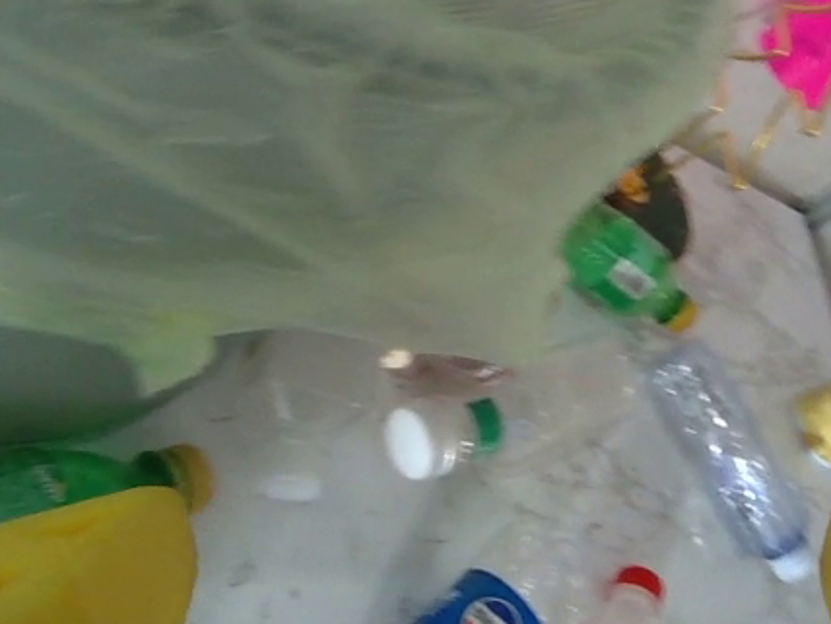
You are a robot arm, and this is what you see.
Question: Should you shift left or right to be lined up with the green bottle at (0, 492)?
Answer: Left

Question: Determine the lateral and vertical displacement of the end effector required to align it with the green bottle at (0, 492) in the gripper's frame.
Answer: 0.163 metres left and 0.102 metres down

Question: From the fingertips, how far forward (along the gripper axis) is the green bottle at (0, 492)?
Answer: Approximately 0.108 metres

